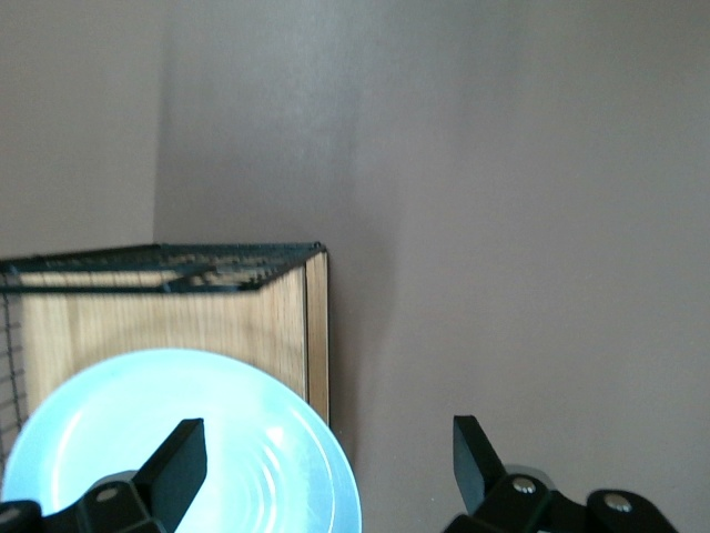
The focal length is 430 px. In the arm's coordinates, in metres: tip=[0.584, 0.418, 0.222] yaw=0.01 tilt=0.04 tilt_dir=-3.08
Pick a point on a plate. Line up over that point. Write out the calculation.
Plate: pixel (280, 474)
Spot straight below the gripper: (352, 306)
Error right in the picture ≈ -0.034 m
Error up in the picture ≈ -0.058 m
Picture right, in the arm's axes = (cos(yaw), sin(yaw)) = (cos(0.01), sin(0.01)) = (1.000, 0.010)
Picture up, in the arm's axes = (-sin(yaw), cos(yaw)) = (-0.010, 1.000)
Move = error right * picture right + error up * picture up = -0.034 * (1.000, 0.010) + (-0.058) * (-0.010, 1.000) = (-0.033, -0.058) m
Goal = tip + move = (0.584, 0.418) + (-0.033, -0.058) = (0.551, 0.360) m
Length of the move = sqrt((-0.033)^2 + (-0.058)^2) = 0.067 m
Lined up before moving (within 0.02 m)? 0.067 >= 0.02, so no
